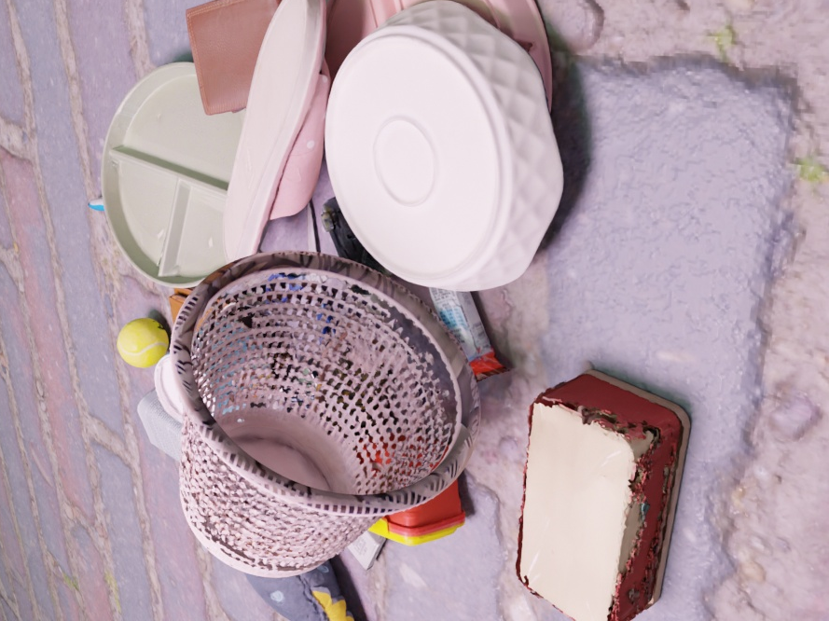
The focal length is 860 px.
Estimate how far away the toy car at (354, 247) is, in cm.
73.6
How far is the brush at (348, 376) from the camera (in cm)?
79.3
